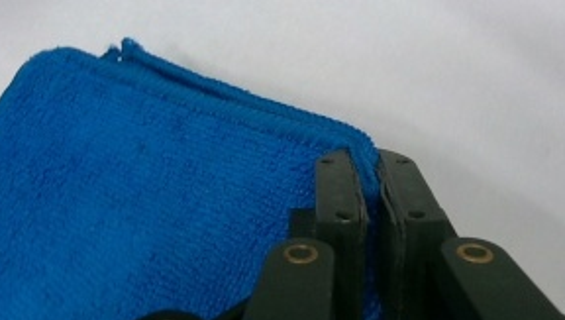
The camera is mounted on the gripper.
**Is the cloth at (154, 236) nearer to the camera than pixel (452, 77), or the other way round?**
The cloth at (154, 236), I think.

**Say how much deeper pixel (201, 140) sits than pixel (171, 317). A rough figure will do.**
0.06 m farther.

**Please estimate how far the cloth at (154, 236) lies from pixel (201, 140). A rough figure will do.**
I'd say 0.03 m.

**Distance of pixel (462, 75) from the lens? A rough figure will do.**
Somewhere near 0.15 m.

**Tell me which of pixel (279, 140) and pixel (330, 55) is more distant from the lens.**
Pixel (330, 55).

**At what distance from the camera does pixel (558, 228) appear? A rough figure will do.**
That's 0.12 m.

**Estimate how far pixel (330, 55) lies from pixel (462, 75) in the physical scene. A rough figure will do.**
Estimated: 0.05 m.

